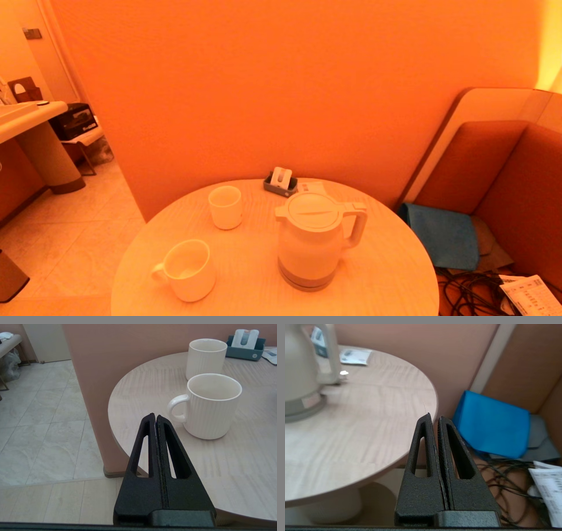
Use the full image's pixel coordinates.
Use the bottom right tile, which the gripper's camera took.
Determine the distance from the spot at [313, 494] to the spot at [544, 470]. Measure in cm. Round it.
Approx. 70 centimetres

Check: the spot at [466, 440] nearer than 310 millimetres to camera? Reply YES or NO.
NO

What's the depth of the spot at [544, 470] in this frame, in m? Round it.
Approx. 0.65 metres

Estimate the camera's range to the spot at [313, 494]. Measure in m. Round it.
Approx. 0.27 metres

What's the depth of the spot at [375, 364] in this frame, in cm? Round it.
Approx. 57 centimetres

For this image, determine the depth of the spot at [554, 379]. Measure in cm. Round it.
Approx. 77 centimetres

